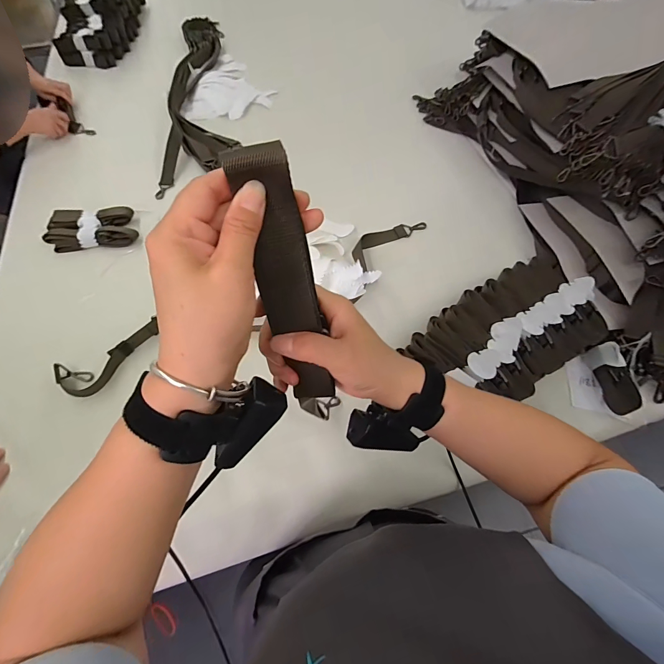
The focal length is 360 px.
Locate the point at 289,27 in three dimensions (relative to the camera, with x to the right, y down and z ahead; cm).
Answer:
(-19.2, -136.9, 159.5)

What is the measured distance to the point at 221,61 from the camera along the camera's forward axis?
1303 mm

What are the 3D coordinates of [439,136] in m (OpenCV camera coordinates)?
(0.326, -0.594, 1.077)

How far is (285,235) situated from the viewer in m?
0.229

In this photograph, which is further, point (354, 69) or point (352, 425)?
point (354, 69)

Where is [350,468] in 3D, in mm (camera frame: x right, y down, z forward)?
(30, 221, 578)

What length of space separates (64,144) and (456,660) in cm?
145.0

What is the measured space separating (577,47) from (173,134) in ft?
3.721

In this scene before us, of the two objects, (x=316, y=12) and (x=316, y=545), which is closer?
(x=316, y=545)

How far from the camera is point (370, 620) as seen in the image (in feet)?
0.754

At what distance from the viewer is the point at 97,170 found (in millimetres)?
1112

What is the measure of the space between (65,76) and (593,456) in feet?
6.060

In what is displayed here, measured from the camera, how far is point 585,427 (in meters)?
0.643

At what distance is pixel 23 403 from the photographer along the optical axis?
0.632 m

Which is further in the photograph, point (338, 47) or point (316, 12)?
point (316, 12)

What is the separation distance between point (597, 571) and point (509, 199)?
0.875 m

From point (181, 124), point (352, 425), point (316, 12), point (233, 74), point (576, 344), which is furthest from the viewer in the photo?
point (316, 12)

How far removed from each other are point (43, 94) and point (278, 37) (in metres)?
0.958

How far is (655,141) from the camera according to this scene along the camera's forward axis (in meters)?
0.674

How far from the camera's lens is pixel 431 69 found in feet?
4.019

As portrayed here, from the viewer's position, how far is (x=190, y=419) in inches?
8.56

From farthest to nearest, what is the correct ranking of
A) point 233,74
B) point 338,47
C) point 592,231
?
1. point 338,47
2. point 233,74
3. point 592,231

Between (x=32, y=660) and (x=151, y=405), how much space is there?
6.30 inches
